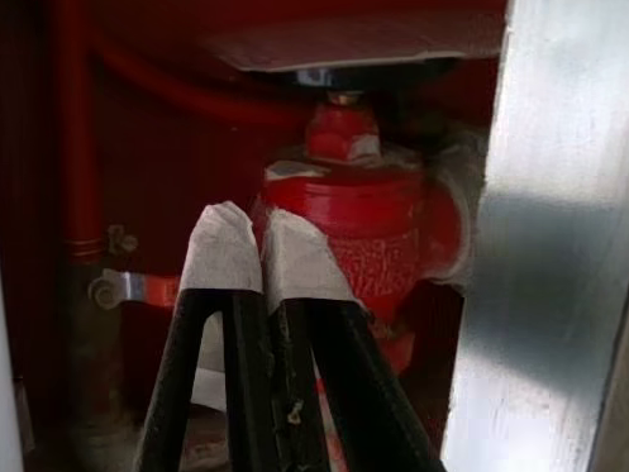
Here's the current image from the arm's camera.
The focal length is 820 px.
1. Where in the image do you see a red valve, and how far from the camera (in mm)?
column 367, row 217, 470 millimetres
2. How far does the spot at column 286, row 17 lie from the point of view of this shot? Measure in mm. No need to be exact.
536 millimetres
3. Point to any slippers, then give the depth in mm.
not in frame
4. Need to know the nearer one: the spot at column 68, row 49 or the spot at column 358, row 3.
the spot at column 68, row 49
